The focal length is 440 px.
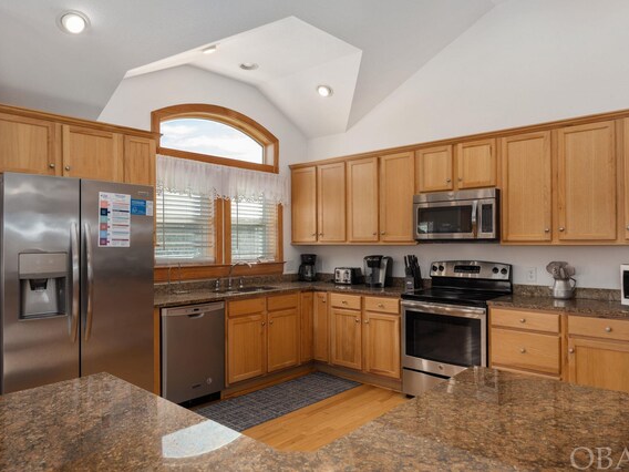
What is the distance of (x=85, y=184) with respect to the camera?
9.39ft

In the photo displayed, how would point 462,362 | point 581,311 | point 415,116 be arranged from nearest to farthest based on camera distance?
point 581,311, point 462,362, point 415,116

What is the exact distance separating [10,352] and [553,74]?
4.49 m

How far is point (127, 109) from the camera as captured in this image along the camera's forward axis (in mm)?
3908

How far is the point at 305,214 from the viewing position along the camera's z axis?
17.2ft

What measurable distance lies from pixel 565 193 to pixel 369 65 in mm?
2088

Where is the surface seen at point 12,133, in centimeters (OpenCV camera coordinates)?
(-200, -68, 288)

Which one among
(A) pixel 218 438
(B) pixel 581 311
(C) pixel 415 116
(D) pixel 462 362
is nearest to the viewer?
(A) pixel 218 438

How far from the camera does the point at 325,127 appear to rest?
5240mm

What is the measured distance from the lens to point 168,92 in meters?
4.21

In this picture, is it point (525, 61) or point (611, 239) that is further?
point (525, 61)

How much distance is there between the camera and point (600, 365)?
2986mm

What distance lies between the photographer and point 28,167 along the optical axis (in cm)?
294

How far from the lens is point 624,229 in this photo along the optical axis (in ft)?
10.4

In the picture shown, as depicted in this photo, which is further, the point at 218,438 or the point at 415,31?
the point at 415,31

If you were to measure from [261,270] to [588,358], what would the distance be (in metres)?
3.21

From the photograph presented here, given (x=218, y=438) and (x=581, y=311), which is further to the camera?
(x=581, y=311)

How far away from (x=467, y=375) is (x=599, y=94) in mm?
3095

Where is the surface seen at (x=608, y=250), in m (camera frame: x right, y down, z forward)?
(2.31, 0.12, 3.47)

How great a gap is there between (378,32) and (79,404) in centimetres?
362

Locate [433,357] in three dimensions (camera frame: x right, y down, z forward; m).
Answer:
(1.03, 1.05, 3.79)

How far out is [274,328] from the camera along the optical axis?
4.34m

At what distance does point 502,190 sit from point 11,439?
3.66m
